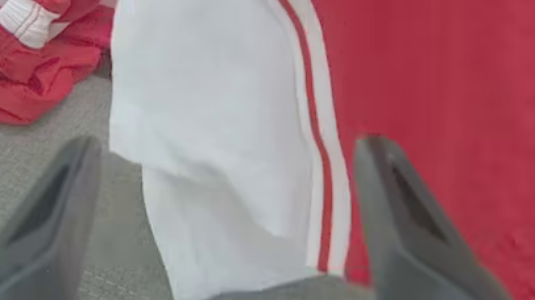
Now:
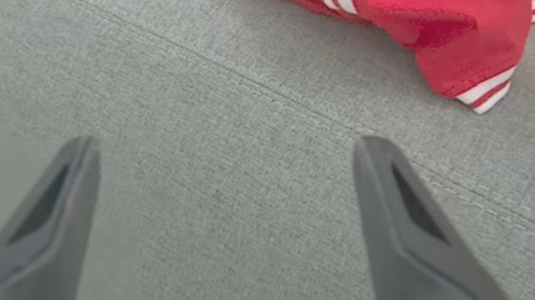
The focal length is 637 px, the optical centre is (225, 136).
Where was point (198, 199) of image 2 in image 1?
out of view
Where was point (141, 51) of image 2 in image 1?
out of view
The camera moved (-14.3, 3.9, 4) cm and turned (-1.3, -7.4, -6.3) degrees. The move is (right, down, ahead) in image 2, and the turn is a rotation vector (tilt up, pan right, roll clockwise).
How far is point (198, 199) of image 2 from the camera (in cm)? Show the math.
In image 1: out of view, so can't triangulate
Depth ~ 33.3 cm
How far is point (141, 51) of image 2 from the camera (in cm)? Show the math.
In image 1: out of view, so can't triangulate
Depth ~ 34.1 cm
